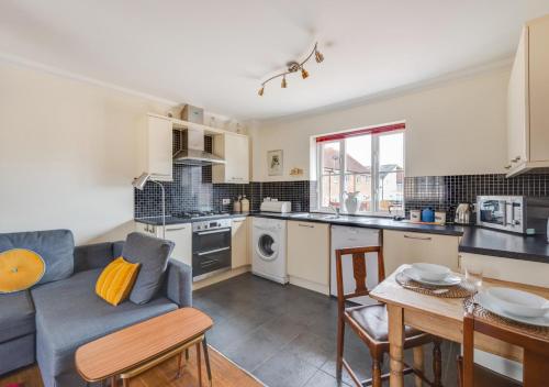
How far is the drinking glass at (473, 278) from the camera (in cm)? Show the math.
Opposite edges: (473, 268), (473, 291)
Physical span ≈ 11.0 cm
Span in pixels = 291 - 268 = 23 px
Focal length ≈ 250 px
Distance = focal length * physical span / span in pixels = 250 * 11.0 / 23 = 119.6 cm
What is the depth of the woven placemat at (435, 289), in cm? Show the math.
Opposite edges: (395, 280), (475, 292)
Physical span ≈ 37.2 cm
Span in pixels = sqrt((475 - 395)^2 + (292 - 280)^2) = 81 px
Distance = focal length * physical span / span in pixels = 250 * 37.2 / 81 = 114.8 cm
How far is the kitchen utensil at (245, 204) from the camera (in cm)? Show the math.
Opposite edges: (244, 194), (245, 213)
Physical span ≈ 30.2 cm
Span in pixels = sqrt((245 - 244)^2 + (213 - 194)^2) = 19 px
Distance = focal length * physical span / span in pixels = 250 * 30.2 / 19 = 397.4 cm
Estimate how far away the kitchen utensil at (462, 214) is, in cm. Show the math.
Opposite edges: (462, 203), (462, 224)
Physical span ≈ 21.0 cm
Span in pixels = 224 - 203 = 21 px
Distance = focal length * physical span / span in pixels = 250 * 21.0 / 21 = 250.0 cm
